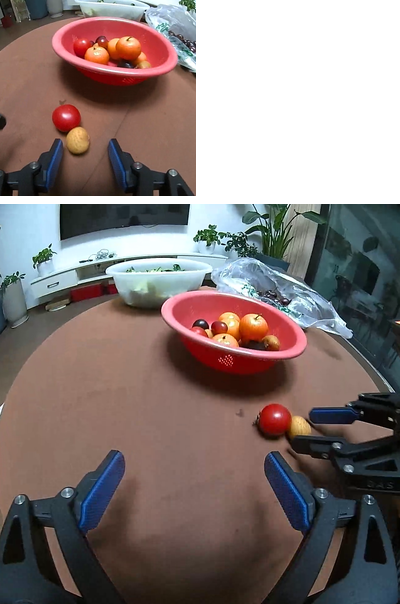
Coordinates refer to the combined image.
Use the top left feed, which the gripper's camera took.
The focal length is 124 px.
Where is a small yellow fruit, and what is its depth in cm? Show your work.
Pixel: (77, 140)
Edge pixels: (71, 129), (83, 153)
Span in the image = sqrt((83 - 71)^2 + (153 - 129)^2) = 27 px
Actual span: about 2.6 cm
Distance = focal length * actual span / span in the image = 124 * 2.6 / 27 = 11.9 cm
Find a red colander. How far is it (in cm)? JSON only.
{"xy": [125, 72], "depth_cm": 10.9}
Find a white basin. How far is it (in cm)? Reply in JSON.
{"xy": [110, 9], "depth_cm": 22.4}
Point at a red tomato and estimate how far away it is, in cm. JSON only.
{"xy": [66, 118], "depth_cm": 12.5}
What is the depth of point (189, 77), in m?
0.18
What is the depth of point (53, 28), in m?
0.33
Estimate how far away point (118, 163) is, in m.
0.08
